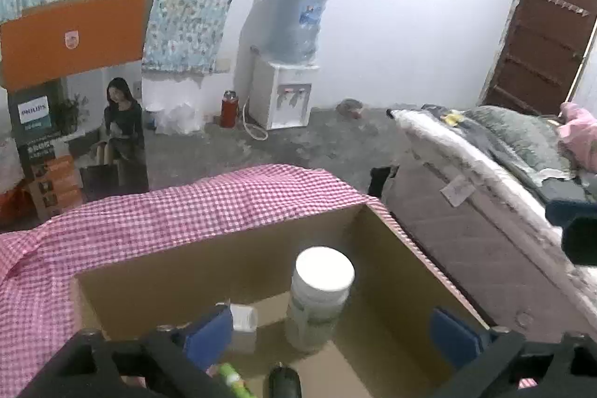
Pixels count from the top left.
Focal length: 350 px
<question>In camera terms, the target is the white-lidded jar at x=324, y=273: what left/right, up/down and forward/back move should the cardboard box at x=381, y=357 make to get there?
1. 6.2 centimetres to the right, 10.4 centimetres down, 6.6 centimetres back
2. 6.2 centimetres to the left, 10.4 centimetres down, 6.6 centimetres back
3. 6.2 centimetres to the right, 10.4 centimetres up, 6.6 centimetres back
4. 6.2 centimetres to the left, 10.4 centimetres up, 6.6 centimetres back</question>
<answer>4</answer>
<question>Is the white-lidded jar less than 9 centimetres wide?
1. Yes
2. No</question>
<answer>1</answer>
